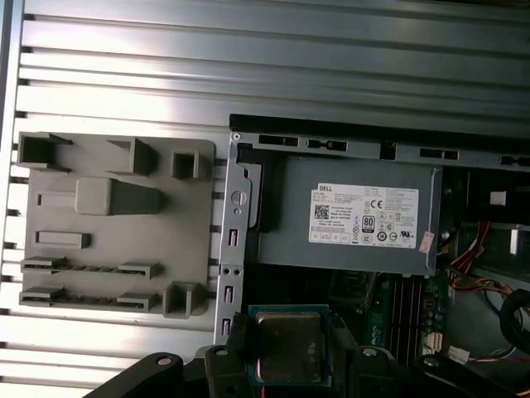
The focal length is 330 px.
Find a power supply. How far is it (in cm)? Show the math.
Position in the image: (356, 219)
Edge pixels: (276, 208), (437, 220)
Size in pixels = sqrt((437 - 276)**2 + (220 - 208)**2) = 161 px
Actual size ~ 11.6 cm
Distance from the camera = focal length * actual size / size in pixels = 330 * 11.6 / 161 = 23.8 cm
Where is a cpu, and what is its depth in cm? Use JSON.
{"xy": [289, 347], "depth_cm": 14.8}
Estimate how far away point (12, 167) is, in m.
0.395
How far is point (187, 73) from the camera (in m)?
0.396
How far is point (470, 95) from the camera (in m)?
0.396
